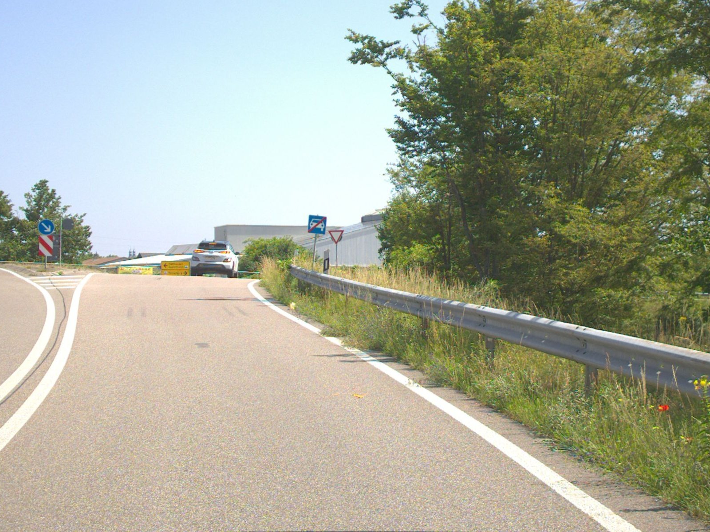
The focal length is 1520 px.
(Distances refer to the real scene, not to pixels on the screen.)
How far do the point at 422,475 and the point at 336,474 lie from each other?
0.57 metres

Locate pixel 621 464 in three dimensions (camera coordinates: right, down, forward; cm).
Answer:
(170, 126, 973)

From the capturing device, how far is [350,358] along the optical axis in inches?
760

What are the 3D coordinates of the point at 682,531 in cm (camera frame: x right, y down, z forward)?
(170, 137, 790)

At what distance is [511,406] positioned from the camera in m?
13.4

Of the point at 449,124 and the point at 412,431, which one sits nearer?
the point at 412,431

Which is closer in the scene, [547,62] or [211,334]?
[211,334]

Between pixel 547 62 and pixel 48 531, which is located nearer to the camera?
pixel 48 531

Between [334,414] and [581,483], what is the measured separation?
4174mm

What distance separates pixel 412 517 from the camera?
8.40 metres

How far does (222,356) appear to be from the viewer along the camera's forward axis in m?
19.5

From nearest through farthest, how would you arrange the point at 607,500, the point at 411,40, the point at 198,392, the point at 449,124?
the point at 607,500
the point at 198,392
the point at 411,40
the point at 449,124

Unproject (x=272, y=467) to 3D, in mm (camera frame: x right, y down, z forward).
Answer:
(-553, 1344, 10182)

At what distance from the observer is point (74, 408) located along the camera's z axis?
1377 centimetres

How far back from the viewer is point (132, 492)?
30.3 ft

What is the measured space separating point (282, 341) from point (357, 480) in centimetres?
1245

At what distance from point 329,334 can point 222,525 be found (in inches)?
618

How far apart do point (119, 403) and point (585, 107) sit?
22.4m

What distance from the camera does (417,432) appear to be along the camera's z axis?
39.6 ft

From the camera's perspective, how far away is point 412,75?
124 ft

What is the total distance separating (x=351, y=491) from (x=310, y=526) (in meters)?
1.03

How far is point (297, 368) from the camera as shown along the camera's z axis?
59.1ft

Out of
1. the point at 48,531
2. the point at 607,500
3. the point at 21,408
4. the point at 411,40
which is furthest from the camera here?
the point at 411,40
